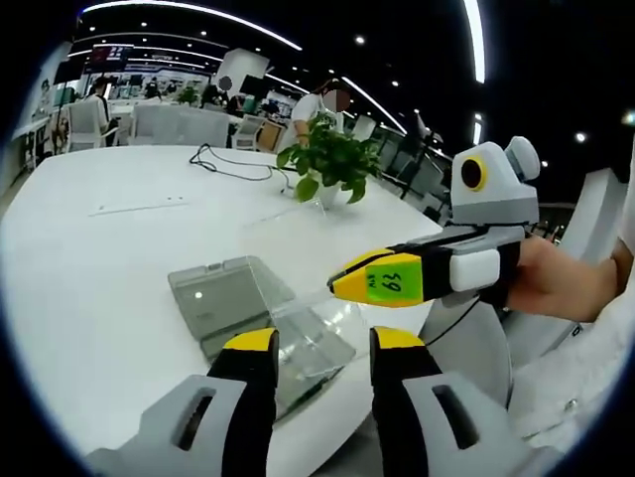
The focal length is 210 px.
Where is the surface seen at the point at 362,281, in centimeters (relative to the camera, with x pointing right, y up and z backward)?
(2.1, -2.2, -10.5)

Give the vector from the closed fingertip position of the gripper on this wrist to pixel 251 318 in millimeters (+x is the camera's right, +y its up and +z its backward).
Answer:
(-92, -42, -123)

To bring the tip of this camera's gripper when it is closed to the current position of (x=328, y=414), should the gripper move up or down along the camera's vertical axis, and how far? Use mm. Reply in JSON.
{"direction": "down", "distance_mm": 163}

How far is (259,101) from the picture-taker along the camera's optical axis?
10.253 ft

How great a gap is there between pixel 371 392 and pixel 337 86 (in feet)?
5.759

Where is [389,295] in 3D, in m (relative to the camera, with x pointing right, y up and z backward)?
(0.034, -0.029, -0.100)

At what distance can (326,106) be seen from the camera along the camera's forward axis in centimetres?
137.1

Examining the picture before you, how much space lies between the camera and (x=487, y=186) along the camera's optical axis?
0.115m

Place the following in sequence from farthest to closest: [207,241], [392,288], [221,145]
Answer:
[221,145], [207,241], [392,288]

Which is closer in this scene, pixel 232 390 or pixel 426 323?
pixel 232 390

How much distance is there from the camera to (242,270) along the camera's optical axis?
324 millimetres

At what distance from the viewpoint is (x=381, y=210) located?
1117 millimetres

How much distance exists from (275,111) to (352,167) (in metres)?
5.070

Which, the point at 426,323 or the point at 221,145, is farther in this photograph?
the point at 221,145

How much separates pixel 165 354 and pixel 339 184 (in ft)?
2.298

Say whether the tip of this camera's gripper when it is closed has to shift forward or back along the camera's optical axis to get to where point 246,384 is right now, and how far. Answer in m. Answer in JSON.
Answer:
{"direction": "back", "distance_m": 0.056}

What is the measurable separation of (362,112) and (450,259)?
5960 mm

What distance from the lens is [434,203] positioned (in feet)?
14.790

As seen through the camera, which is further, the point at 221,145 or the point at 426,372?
the point at 221,145

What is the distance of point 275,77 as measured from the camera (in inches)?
165.73

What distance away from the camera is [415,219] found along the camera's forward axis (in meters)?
1.337

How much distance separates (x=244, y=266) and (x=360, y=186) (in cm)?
47.0

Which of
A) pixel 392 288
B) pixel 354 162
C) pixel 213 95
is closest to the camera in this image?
pixel 392 288

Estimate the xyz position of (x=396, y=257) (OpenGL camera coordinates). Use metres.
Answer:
(0.039, -0.010, -0.104)

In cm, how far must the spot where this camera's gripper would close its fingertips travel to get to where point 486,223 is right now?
14.1

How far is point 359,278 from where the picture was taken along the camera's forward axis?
0.106 m

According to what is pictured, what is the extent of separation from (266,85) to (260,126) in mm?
1206
